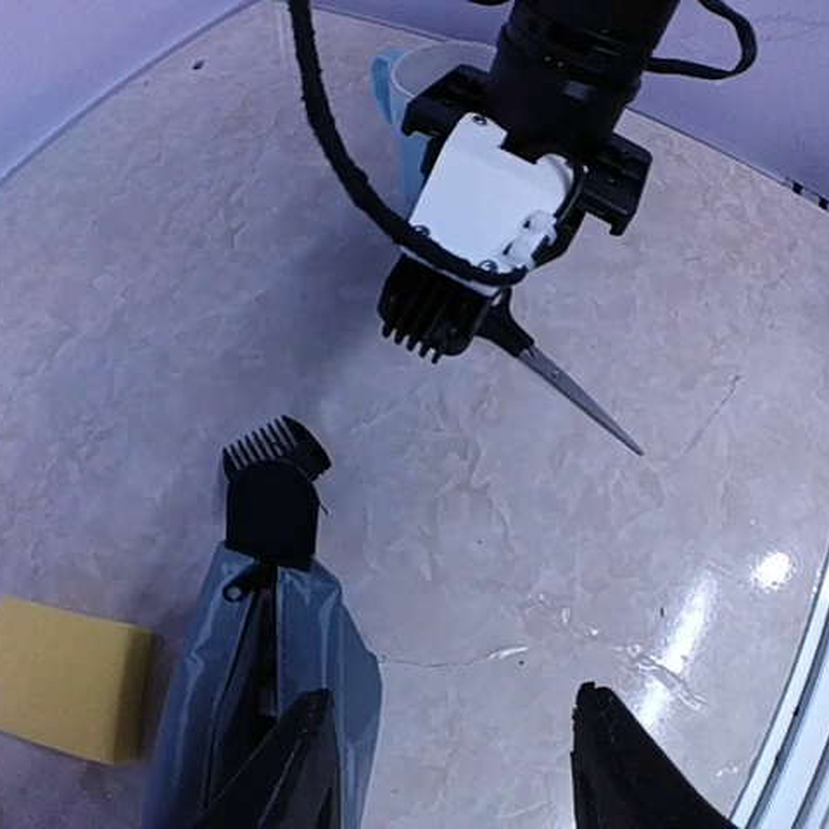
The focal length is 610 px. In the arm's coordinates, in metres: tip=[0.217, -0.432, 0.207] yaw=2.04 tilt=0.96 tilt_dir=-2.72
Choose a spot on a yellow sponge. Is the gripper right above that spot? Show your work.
Yellow sponge: pixel (63, 672)
Where the gripper would land: (430, 722)
Offset right in the image: about -0.176 m
Offset up in the image: about 0.009 m
Image right, in the arm's axes = (cos(yaw), sin(yaw)) = (cos(2.04), sin(2.04)) = (-0.452, 0.892)
Image up, in the arm's axes = (-sin(yaw), cos(yaw)) = (-0.892, -0.452)
Move = offset right * image right + offset up * image up = -0.176 * (-0.452, 0.892) + 0.009 * (-0.892, -0.452) = (0.072, -0.161) m
Target = tip + move = (0.217, -0.432) + (0.072, -0.161) = (0.289, -0.593) m
Length of the move = sqrt(0.072^2 + (-0.161)^2) = 0.176 m
Lined up (within 0.02 m)? 0.176 >= 0.02, so no
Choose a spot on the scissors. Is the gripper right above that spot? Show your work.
Scissors: pixel (520, 349)
Where the gripper would land: (430, 722)
Offset right in the image: about 0.056 m
Offset up in the image: about 0.207 m
Image right, in the arm's axes = (cos(yaw), sin(yaw)) = (cos(2.04), sin(2.04)) = (-0.452, 0.892)
Image up, in the arm's axes = (-sin(yaw), cos(yaw)) = (-0.892, -0.452)
Move = offset right * image right + offset up * image up = 0.056 * (-0.452, 0.892) + 0.207 * (-0.892, -0.452) = (-0.210, -0.044) m
Target = tip + move = (0.217, -0.432) + (-0.210, -0.044) = (0.007, -0.476) m
Length of the move = sqrt((-0.210)^2 + (-0.044)^2) = 0.215 m
Lined up (within 0.02 m)? 0.215 >= 0.02, so no
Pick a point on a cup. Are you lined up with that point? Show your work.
Cup: pixel (408, 73)
Where the gripper would land: (430, 722)
Offset right in the image: about -0.015 m
Offset up in the image: about 0.329 m
Image right, in the arm's axes = (cos(yaw), sin(yaw)) = (cos(2.04), sin(2.04)) = (-0.452, 0.892)
Image up, in the arm's axes = (-sin(yaw), cos(yaw)) = (-0.892, -0.452)
Move = offset right * image right + offset up * image up = -0.015 * (-0.452, 0.892) + 0.329 * (-0.892, -0.452) = (-0.287, -0.162) m
Target = tip + move = (0.217, -0.432) + (-0.287, -0.162) = (-0.070, -0.594) m
Length of the move = sqrt((-0.287)^2 + (-0.162)^2) = 0.330 m
Lined up (within 0.02 m)? 0.330 >= 0.02, so no
